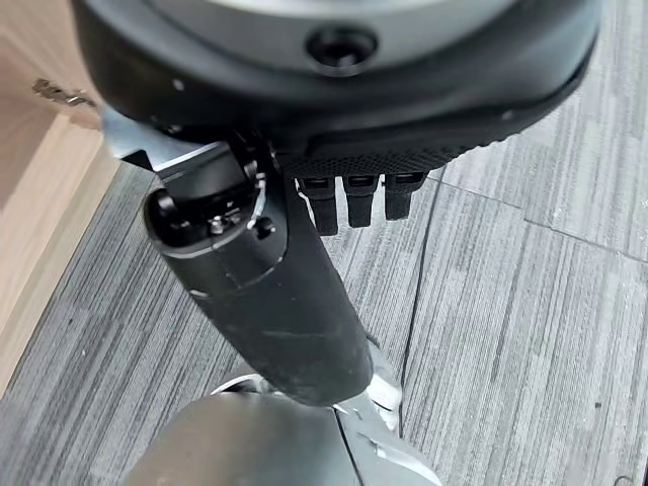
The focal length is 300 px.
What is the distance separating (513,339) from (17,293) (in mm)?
829

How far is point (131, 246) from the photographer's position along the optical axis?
56.7 centimetres

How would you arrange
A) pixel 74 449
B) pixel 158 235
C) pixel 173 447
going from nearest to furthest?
1. pixel 158 235
2. pixel 173 447
3. pixel 74 449

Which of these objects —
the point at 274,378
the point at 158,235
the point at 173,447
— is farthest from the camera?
the point at 173,447

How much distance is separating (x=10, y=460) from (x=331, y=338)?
2.398 feet

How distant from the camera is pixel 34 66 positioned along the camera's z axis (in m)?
0.400

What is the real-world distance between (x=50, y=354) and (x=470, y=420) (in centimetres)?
72.9

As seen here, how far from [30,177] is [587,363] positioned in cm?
101.0

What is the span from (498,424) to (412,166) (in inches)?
24.07

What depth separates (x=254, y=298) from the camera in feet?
0.230

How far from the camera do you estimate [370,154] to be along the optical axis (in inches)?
2.49

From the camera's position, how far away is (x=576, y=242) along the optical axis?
58.0 centimetres

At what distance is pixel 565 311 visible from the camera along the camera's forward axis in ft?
1.825

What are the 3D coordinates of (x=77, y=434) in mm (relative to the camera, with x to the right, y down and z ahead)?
(-406, 301, 507)

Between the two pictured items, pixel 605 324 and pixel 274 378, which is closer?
pixel 274 378

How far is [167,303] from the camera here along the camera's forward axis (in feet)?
1.805

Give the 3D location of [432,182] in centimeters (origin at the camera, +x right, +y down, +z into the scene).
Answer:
(21.6, -13.8, 60.1)

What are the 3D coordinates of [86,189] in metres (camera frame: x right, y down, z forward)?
(-0.411, -0.111, 0.537)

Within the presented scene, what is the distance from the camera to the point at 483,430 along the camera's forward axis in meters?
0.518

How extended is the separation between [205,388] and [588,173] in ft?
2.718

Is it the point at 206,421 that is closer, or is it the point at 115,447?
the point at 206,421

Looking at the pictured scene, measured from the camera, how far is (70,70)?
398mm
